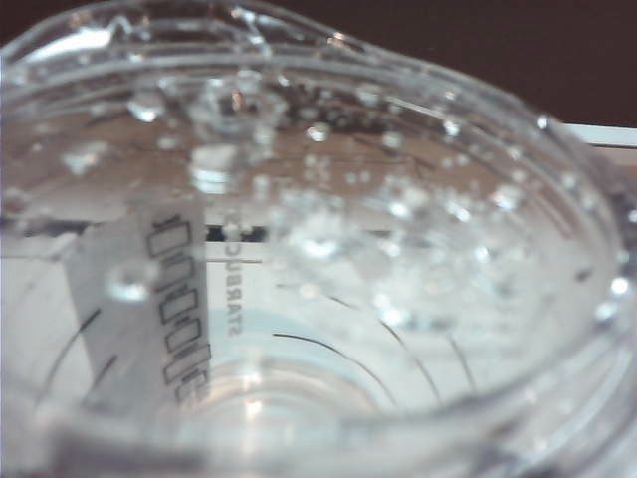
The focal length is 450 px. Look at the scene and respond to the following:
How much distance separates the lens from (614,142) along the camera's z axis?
1.255 feet

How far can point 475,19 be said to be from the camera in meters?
0.306

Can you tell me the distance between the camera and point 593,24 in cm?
31.3

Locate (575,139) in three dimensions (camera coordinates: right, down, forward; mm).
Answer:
(196, -79, 358)

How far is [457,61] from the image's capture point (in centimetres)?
32.3

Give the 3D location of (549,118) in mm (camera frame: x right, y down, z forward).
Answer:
(172, -94, 351)

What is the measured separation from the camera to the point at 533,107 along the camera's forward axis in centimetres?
35.0

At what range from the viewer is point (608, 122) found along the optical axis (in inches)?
14.49

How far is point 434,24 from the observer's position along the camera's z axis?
30.5 centimetres

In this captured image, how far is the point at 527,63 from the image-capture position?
0.329m

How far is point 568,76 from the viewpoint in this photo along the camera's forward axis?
0.338 m

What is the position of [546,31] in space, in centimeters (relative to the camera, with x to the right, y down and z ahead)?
(15.2, -14.5, 31.5)
